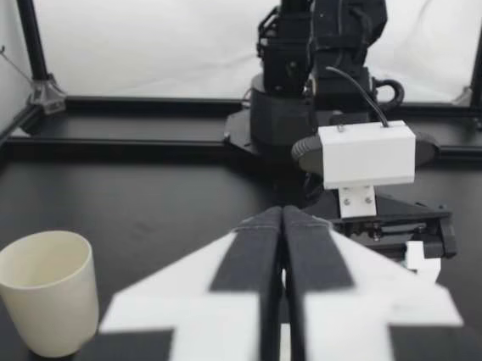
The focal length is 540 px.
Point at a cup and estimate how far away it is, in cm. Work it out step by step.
Position in the image: (49, 289)
Endpoints: (42, 232), (56, 358)
Apparent size = sqrt((56 - 42)^2 + (358 - 232)^2) = 127 px
Real size: about 10.5 cm
Distance = focal length * real size / apparent size = 540 * 10.5 / 127 = 44.6 cm
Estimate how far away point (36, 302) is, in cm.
41.1
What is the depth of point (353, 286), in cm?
7.1
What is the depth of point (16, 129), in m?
0.71
